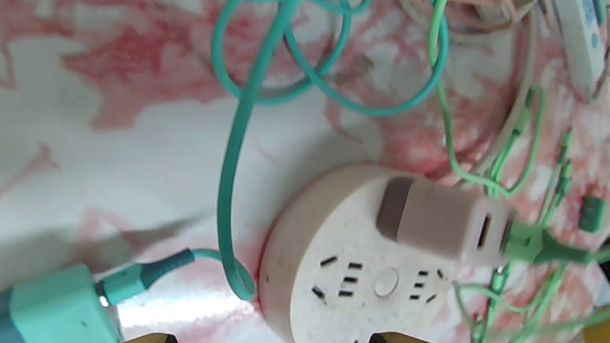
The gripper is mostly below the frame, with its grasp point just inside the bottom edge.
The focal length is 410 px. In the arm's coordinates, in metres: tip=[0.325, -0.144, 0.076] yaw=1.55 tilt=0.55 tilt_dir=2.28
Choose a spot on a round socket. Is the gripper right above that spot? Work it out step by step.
Round socket: at (343, 286)
Where the gripper would land: (181, 257)
Error right in the picture ≈ 0.062 m
Error up in the picture ≈ -0.018 m
Picture right, in the arm's axes = (cos(yaw), sin(yaw)) = (cos(1.55), sin(1.55)) = (0.021, 1.000)
Picture up, in the arm's axes = (-sin(yaw), cos(yaw)) = (-1.000, 0.021)
Move = error right · picture right + error up · picture up = 0.062 · (0.021, 1.000) + (-0.018) · (-1.000, 0.021) = (0.019, 0.062) m
Target = tip + move = (0.325, -0.144) + (0.019, 0.062) = (0.344, -0.082) m
Distance to move = √(0.019² + 0.062²) = 0.065 m
Lined up (within 0.02 m)? 0.065 ≥ 0.02, so no
